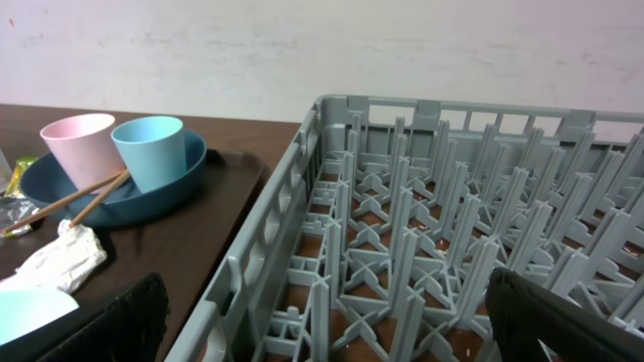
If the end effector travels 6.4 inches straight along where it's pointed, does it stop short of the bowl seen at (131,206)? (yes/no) yes
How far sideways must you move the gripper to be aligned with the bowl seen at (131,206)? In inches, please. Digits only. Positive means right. -7.7
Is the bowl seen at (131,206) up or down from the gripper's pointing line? down
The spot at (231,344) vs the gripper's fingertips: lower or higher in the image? lower
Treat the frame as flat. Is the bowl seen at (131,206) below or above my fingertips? above
